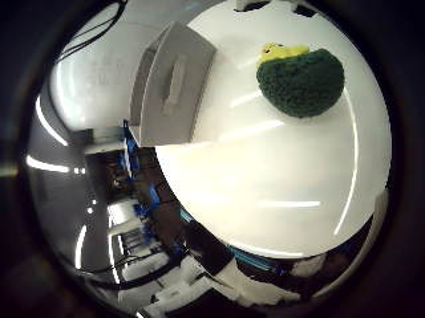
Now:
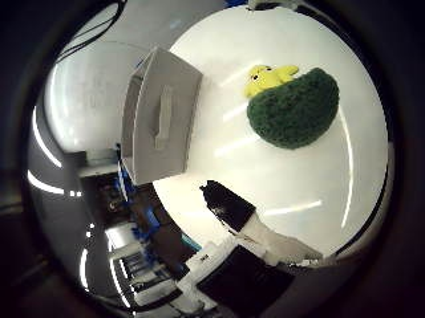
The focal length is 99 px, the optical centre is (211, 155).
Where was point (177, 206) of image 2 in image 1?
[179, 177]
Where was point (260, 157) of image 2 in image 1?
[268, 127]
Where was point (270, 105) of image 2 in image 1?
[279, 67]
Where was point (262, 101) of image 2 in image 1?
[272, 63]
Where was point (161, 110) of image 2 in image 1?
[173, 75]
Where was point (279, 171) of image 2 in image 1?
[286, 143]
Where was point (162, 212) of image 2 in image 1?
[164, 189]
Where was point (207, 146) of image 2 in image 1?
[216, 115]
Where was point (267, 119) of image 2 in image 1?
[275, 78]
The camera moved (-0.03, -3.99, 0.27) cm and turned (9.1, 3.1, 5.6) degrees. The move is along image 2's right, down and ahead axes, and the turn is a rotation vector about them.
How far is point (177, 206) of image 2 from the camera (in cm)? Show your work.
Match in image 1: (179, 177)
Lens distortion: too large to triangulate
Depth ≈ 37.4 cm
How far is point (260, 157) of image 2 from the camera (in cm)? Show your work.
Match in image 1: (268, 127)
Lens distortion: too large to triangulate
Depth ≈ 18.5 cm
